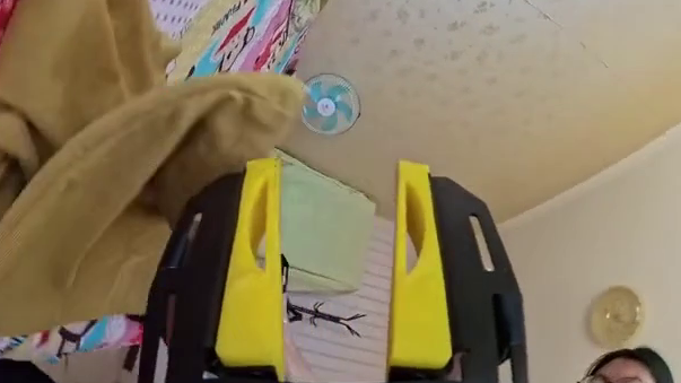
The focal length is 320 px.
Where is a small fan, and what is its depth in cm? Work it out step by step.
Position in the image: (329, 105)
Edge pixels: (331, 74), (331, 136)
Apparent size = 136 − 74 = 62 px
Real size ≈ 36.5 cm
Depth = focal length × real size ÷ apparent size = 320 × 36.5 ÷ 62 = 188.4 cm
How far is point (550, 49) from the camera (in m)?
1.475
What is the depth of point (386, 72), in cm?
187.6
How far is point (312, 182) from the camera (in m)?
2.859
